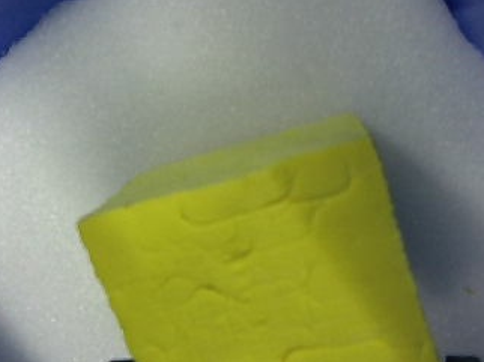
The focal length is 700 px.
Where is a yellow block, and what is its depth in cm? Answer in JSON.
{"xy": [250, 262], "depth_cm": 13.4}
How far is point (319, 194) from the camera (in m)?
0.13
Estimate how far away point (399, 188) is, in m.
0.19
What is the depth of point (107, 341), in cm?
20.1
